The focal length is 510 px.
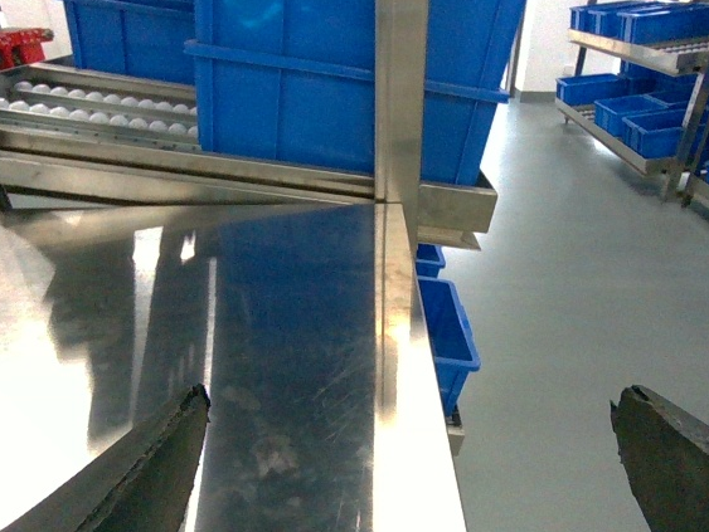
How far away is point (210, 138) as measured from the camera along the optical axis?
32.01 inches

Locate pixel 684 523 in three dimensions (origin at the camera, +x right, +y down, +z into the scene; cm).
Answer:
(5.3, 4.1, 7.7)

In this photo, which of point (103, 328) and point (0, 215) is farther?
point (0, 215)

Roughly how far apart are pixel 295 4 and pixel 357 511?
0.667 m

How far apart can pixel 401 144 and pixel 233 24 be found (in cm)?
29.8

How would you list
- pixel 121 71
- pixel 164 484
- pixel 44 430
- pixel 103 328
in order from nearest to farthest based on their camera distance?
pixel 164 484 < pixel 44 430 < pixel 103 328 < pixel 121 71

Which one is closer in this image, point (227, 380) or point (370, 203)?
point (227, 380)

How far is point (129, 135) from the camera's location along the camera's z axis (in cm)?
94.4

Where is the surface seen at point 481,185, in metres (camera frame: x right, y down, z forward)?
(0.208, -0.132, 0.826)

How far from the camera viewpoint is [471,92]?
2.443ft

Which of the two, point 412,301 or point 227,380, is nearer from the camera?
point 227,380

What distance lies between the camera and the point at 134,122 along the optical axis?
0.974 metres

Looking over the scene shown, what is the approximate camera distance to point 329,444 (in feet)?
1.149

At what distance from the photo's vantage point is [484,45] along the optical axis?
2.372 ft

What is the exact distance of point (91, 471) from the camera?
75 mm

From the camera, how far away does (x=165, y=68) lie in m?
1.205

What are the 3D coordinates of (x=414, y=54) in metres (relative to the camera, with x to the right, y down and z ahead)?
(0.077, -0.270, 0.648)

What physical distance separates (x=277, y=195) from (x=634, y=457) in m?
0.705

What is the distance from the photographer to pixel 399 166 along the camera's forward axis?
2.362ft

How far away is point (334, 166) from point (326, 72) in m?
0.146

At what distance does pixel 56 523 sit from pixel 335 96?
75.7 cm

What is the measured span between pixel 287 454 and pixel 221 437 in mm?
52

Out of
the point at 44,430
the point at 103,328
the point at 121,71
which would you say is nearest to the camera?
the point at 44,430
